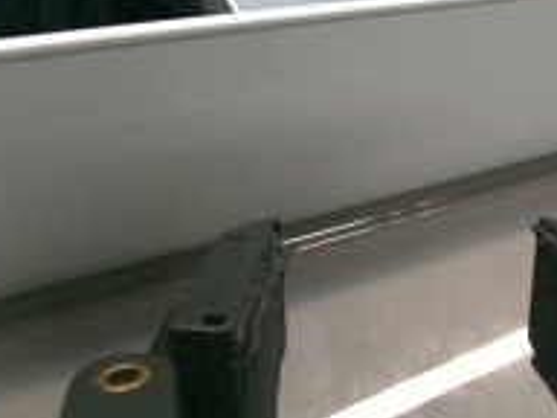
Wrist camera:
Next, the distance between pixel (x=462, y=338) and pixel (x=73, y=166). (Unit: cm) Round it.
11 cm.
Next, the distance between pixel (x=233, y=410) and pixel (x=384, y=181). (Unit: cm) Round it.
12 cm.
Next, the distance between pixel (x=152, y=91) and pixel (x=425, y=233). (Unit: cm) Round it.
10 cm.
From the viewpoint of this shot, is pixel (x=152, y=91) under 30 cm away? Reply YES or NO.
YES.
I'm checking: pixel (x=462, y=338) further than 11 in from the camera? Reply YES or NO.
NO.
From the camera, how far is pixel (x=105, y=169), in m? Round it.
0.13 m.
